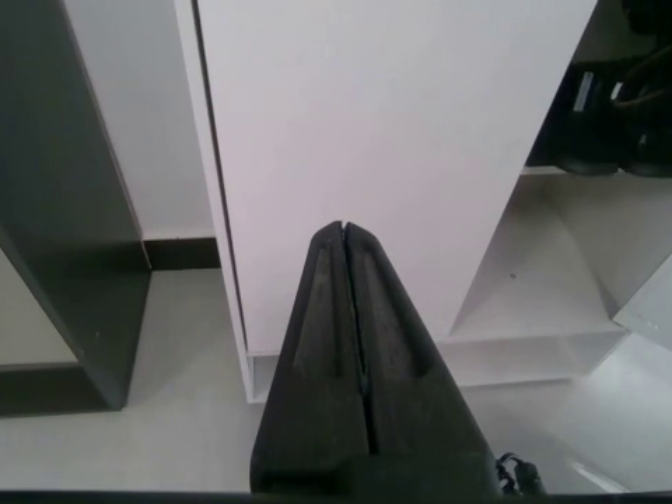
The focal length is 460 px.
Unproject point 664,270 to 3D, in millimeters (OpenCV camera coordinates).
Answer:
(348, 20, 507)

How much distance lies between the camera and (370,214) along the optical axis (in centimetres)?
38.5

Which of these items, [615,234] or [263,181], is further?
[615,234]

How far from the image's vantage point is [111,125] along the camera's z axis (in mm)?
563

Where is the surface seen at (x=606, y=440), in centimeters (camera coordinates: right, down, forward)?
(36.0, 25.1, 62.6)

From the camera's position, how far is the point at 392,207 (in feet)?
1.26

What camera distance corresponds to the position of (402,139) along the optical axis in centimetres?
33.6

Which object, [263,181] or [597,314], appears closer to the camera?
[263,181]

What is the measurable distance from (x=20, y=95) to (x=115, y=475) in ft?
1.43

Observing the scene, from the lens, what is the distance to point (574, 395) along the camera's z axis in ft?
2.18

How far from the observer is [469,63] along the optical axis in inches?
11.85

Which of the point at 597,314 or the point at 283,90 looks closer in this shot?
the point at 283,90

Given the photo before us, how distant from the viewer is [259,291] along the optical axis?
0.44 metres

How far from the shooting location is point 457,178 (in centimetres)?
37.1

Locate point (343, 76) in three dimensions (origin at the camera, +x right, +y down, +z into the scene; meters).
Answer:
(0.005, -0.112, 0.294)

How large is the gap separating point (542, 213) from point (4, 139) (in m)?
0.67

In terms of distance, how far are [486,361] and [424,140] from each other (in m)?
0.42

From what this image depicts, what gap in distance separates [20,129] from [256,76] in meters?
0.24

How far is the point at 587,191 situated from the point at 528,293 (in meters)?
0.16

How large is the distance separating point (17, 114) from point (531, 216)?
0.64 metres

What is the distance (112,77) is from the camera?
1.710ft
